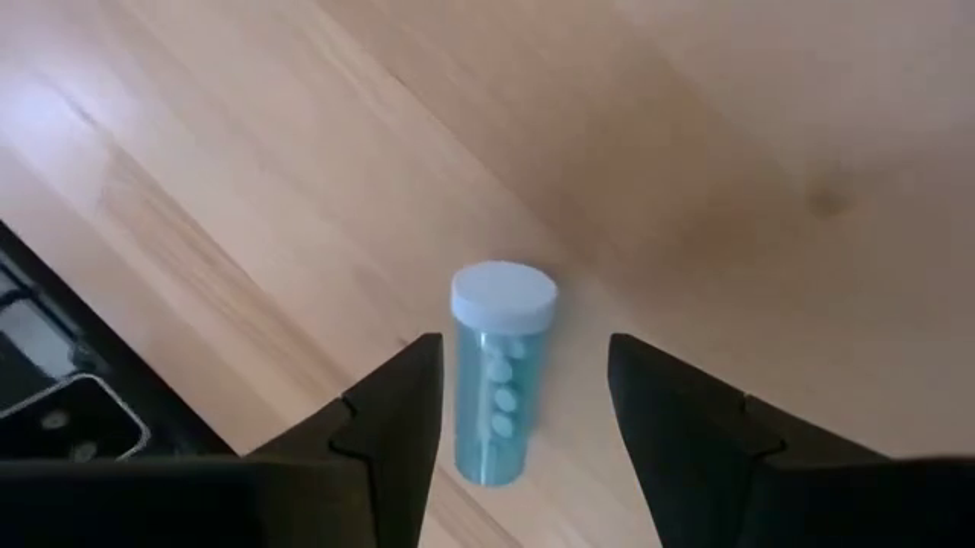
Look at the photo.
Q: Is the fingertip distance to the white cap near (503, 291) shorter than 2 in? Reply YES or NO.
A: YES
